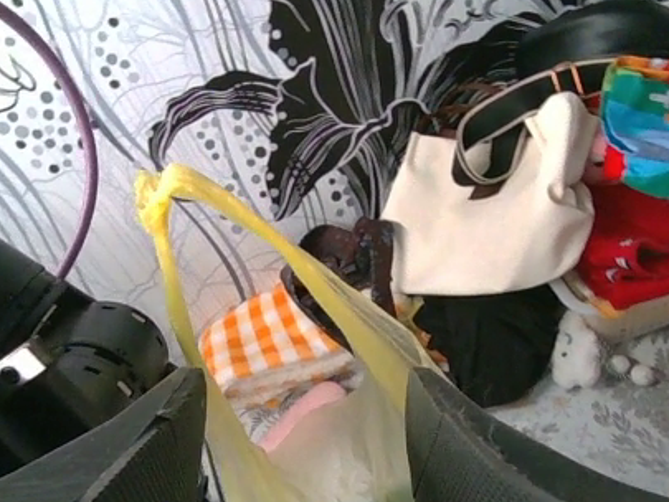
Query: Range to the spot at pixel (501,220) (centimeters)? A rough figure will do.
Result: 73 cm from the camera.
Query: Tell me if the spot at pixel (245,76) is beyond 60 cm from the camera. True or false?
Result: true
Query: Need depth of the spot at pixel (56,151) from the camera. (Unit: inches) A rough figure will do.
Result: Close to 28 in.
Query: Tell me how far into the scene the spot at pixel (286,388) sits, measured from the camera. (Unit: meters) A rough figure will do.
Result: Close to 0.82 m.
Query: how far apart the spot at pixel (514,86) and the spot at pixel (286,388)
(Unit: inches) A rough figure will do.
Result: approx 18 in
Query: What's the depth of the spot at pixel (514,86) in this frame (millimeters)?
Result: It's about 726 mm away.
